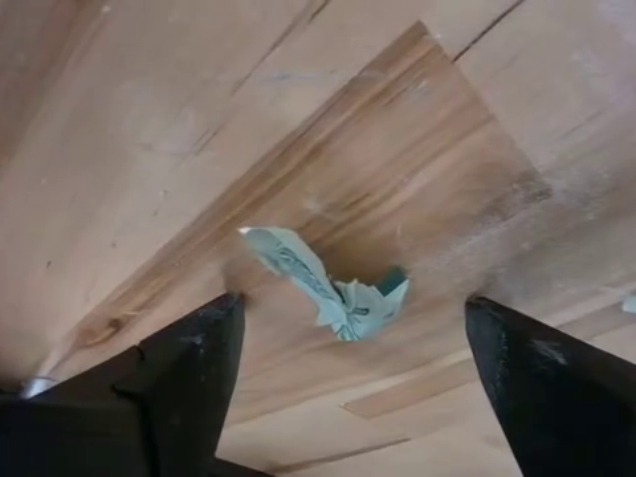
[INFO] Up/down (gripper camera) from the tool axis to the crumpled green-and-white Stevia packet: Up
